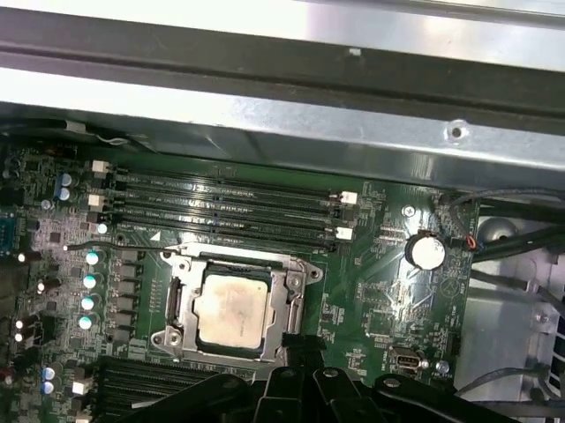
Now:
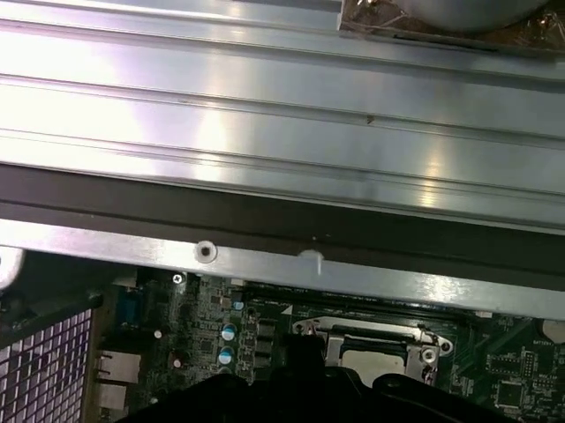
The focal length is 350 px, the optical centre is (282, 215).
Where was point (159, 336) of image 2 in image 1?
[23, 260]
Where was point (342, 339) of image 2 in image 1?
[204, 264]
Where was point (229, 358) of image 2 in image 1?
[93, 282]
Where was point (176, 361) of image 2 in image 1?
[40, 285]
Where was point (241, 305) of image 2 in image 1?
[106, 229]
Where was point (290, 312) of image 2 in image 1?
[158, 238]
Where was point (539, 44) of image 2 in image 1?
out of view
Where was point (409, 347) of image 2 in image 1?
[273, 272]
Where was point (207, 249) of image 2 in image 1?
moved
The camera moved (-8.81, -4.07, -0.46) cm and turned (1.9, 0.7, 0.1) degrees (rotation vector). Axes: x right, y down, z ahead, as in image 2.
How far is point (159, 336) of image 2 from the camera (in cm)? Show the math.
Match in image 1: (23, 260)
Lens distortion: small
With the camera's turn undone = (23, 260) rotated by (-1.9, -0.7, -0.1) degrees = (15, 273)
Parallax in x = 15 - 159 = -144 px
Pixels from centre = 15 - 282 = -267 px
Depth = (focal length * move right - pixels from centre * move ahead) / parallax = (350 * (-8.81) - (-267) * (-0.46)) / (-144) = (-3083.5 - 122.82) / (-144) = -3206.32 / (-144) = 22.3 cm
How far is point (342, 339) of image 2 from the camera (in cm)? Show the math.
Match in image 1: (204, 264)
Lens distortion: small
With the camera's turn undone = (204, 264) rotated by (-1.9, -0.7, -0.1) degrees = (199, 276)
Parallax in x = 199 - 342 = -143 px
Pixels from centre = 199 - 282 = -83 px
Depth = (focal length * move right - pixels from centre * move ahead) / parallax = (350 * (-8.81) - (-83) * (-0.46)) / (-143) = (-3083.5 - 38.18) / (-143) = -3121.68 / (-143) = 21.8 cm
